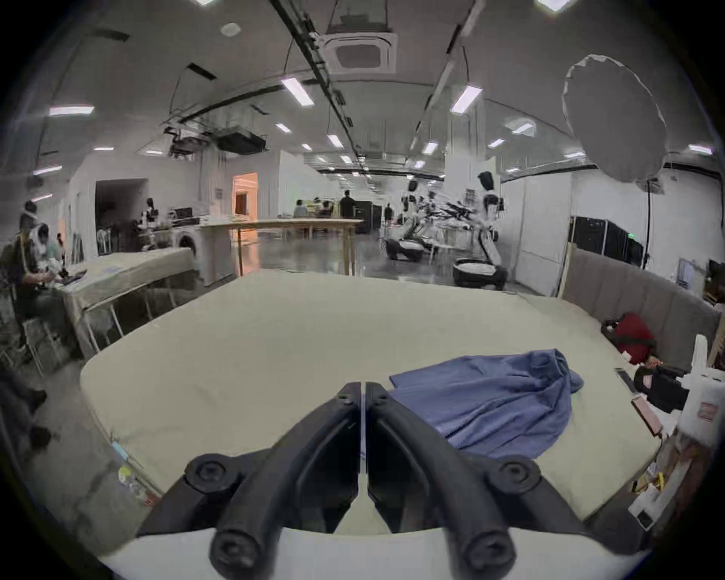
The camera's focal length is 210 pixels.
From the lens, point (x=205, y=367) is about 1.3 ft away.
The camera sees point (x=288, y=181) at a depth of 20.8 ft.
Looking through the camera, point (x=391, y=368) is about 1.5 ft away.
